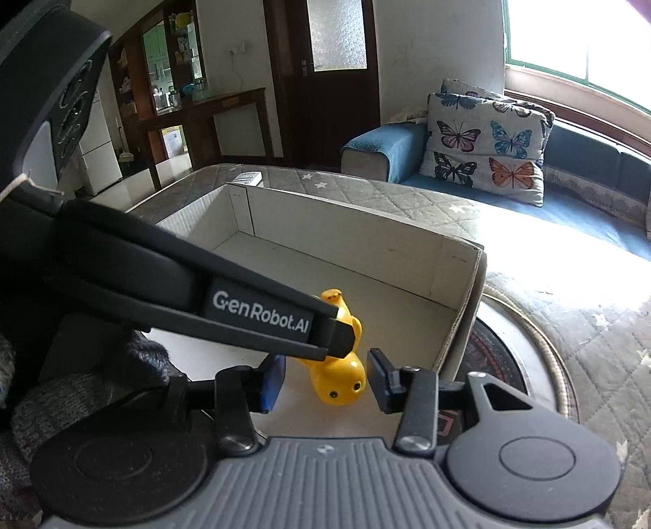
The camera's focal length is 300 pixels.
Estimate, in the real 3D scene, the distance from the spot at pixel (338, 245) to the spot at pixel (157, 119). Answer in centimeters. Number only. 236.5
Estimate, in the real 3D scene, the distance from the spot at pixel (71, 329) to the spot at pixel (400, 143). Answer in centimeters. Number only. 130.1
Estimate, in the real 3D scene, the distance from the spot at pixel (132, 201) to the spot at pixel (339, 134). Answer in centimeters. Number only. 220.3
